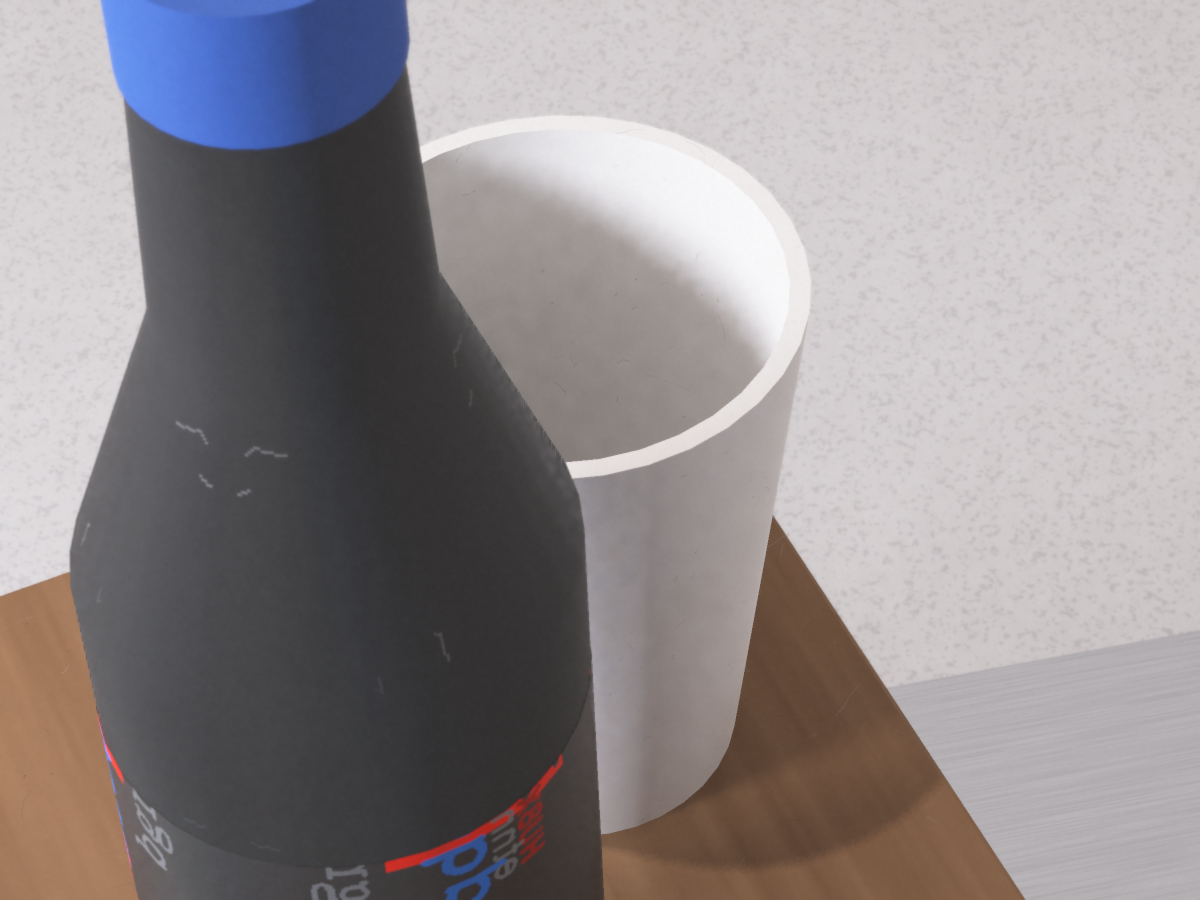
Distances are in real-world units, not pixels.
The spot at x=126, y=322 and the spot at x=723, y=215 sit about 49 in from each other.
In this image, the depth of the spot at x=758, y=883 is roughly 22 in.
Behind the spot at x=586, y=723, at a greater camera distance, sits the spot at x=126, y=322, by 51 in.
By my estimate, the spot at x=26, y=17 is 74 in from the camera.
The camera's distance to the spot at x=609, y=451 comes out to 22 in.
